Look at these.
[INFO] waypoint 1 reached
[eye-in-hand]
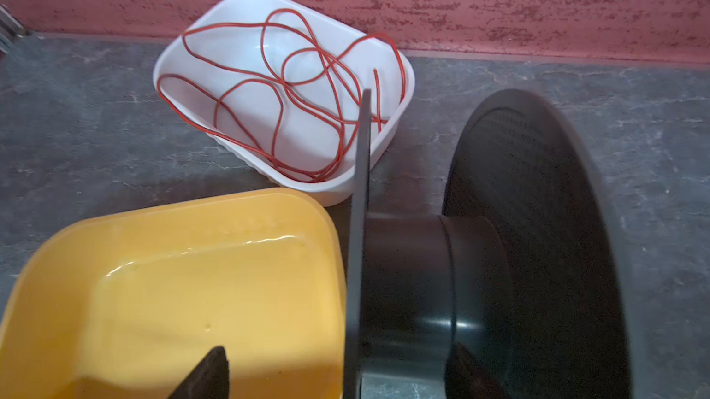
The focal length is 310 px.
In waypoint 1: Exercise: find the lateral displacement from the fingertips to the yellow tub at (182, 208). 11.7cm left
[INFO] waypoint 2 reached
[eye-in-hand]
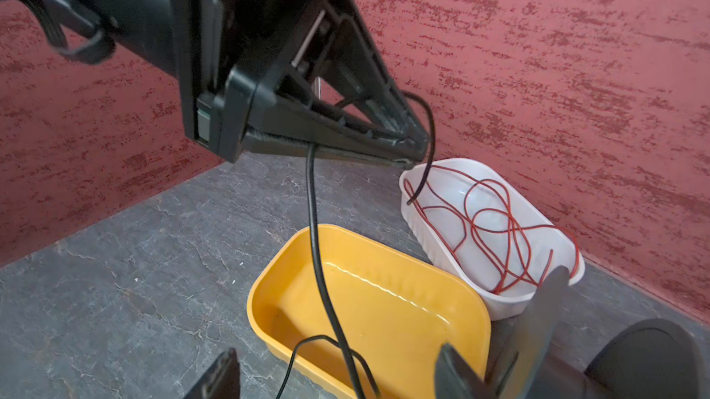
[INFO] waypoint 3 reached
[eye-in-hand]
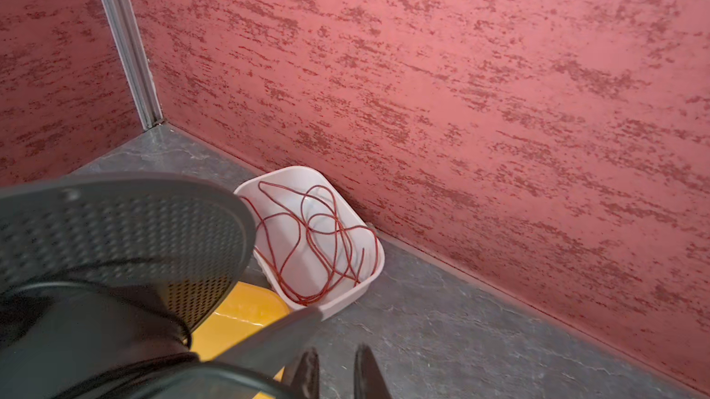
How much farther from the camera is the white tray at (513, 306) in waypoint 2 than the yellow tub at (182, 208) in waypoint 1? 9.8cm
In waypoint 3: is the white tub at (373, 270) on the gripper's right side Yes
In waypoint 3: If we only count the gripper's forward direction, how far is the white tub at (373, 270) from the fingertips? 27.2cm
